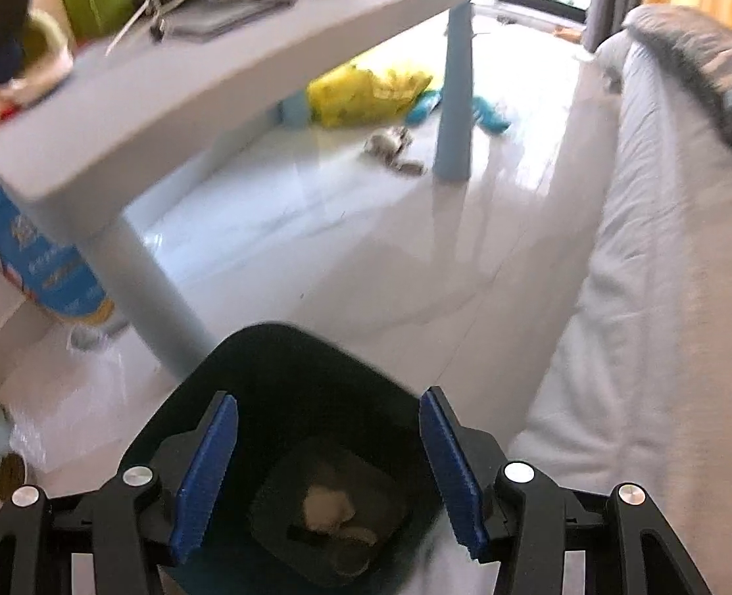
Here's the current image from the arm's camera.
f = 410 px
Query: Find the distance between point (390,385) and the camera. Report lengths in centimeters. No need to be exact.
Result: 30 cm.
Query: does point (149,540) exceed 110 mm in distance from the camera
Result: No.
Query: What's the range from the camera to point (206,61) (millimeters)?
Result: 276 mm.
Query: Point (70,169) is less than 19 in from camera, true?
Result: Yes.
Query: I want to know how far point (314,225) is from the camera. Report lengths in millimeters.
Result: 791 mm.
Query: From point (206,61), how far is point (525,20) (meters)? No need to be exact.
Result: 1.96 m.
